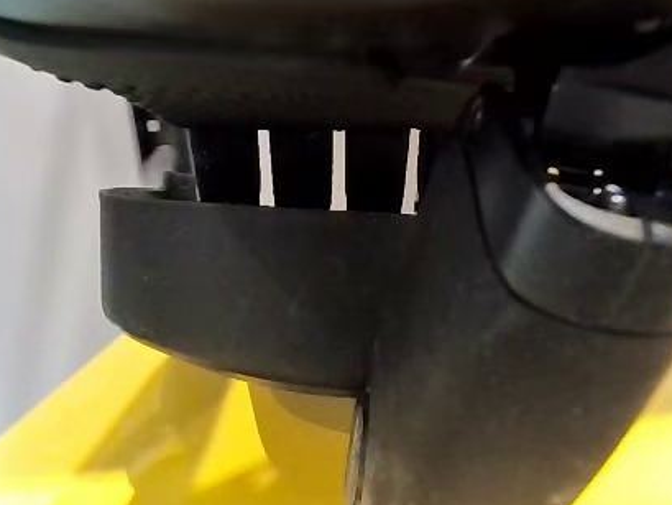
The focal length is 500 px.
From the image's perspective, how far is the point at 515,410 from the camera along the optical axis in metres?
0.072

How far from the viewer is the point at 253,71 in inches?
2.38

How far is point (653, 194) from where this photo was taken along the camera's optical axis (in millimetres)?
61

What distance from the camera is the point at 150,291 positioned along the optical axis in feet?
0.306

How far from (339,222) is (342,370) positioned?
0.087 feet

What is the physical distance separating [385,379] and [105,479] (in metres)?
0.106

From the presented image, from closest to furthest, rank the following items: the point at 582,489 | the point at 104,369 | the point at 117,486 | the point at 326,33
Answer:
the point at 326,33
the point at 582,489
the point at 117,486
the point at 104,369

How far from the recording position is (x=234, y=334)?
90mm

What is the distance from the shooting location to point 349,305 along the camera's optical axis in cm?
8.3

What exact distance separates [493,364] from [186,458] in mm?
115

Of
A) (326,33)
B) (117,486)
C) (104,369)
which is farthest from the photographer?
(104,369)

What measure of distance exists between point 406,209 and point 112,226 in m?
0.057

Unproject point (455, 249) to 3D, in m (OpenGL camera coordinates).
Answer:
(0.016, 0.000, -0.068)

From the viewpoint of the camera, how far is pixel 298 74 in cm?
6.1

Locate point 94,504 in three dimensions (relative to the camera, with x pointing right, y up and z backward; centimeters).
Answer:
(-6.4, -6.7, -13.8)

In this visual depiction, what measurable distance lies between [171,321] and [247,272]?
0.019 m

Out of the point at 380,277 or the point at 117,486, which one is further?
the point at 117,486

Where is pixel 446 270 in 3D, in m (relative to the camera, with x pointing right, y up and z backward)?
(0.015, -0.003, -0.070)

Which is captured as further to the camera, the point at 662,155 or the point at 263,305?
the point at 263,305

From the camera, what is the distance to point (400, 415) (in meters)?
0.082

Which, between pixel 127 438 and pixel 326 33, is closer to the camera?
pixel 326 33

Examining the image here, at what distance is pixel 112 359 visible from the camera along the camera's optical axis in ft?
0.738

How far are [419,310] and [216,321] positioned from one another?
0.038 m
